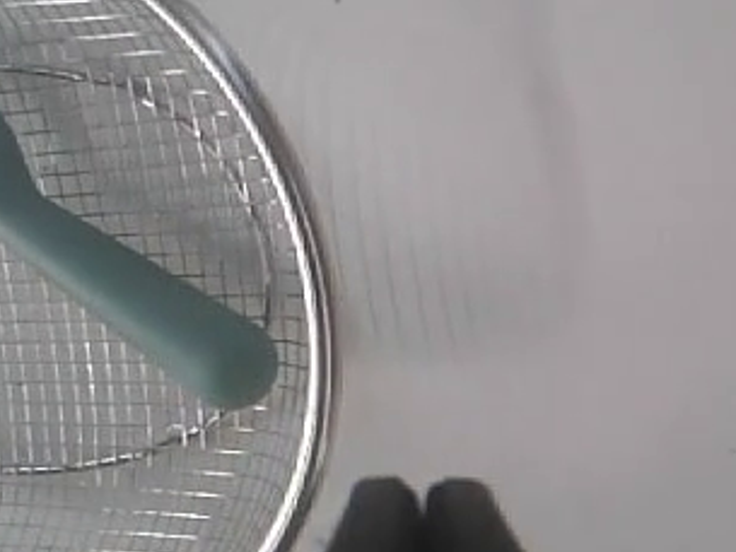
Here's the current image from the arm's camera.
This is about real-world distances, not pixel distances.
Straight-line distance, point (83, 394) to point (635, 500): 6.5 in.
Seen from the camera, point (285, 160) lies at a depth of 9.7 in.
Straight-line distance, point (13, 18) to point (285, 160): 4.7 in.
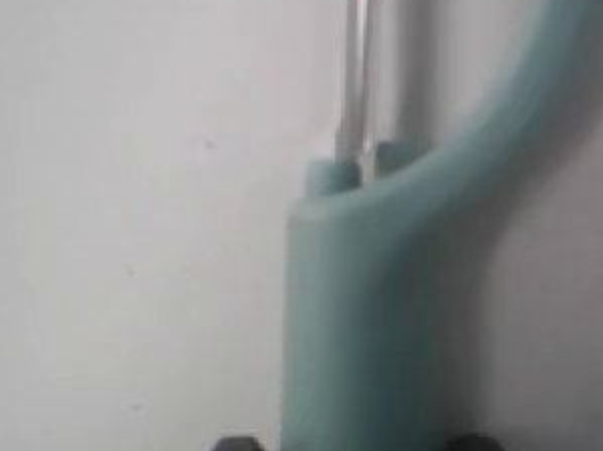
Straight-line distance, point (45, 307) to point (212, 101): 1.4 in.
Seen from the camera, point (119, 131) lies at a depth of 5.1 in.
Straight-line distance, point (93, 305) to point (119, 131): 0.9 in.
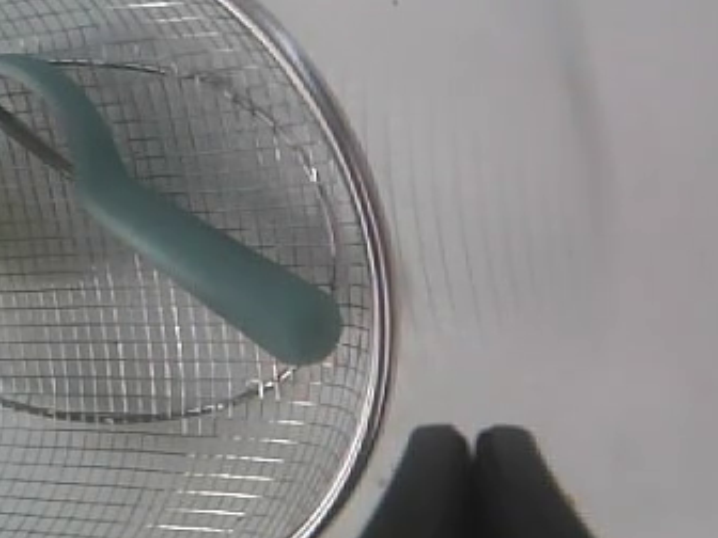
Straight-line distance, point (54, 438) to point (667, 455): 8.9 in.
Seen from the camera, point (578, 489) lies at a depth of 12.0 in.
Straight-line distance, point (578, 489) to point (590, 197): 3.4 in.
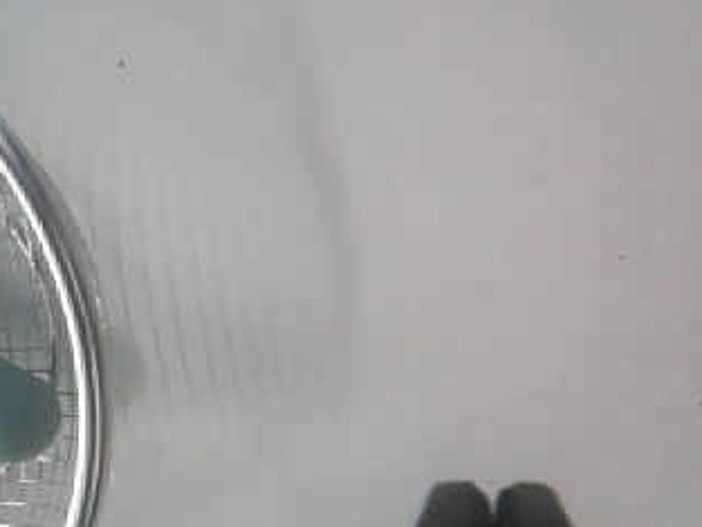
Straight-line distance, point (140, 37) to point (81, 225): 2.1 in.
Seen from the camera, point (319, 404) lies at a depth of 11.8 in.
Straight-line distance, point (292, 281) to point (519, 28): 3.5 in.
